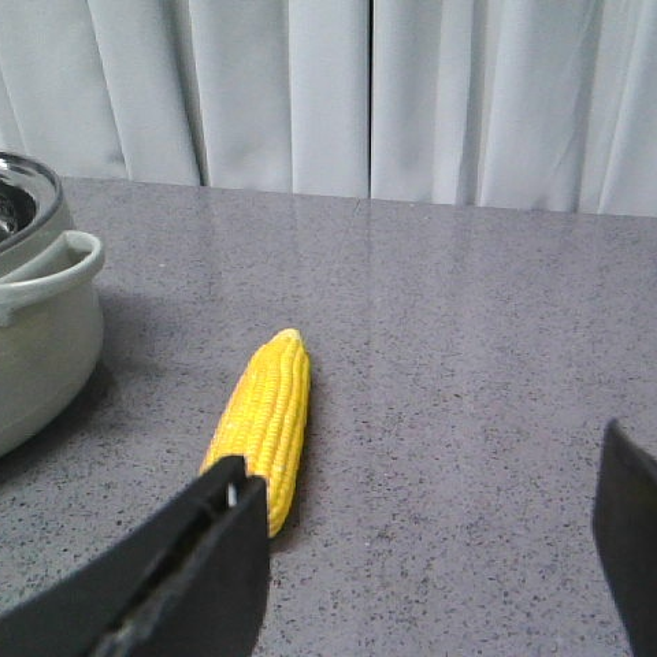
- Which way, left or right, should the pot at pixel 40,263 be dragged across the image to reach the corn? Format: JSON
- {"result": "right"}
- With the corn as the reference, is the pot at pixel 40,263 down or up on screen? Format: JSON
- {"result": "up"}
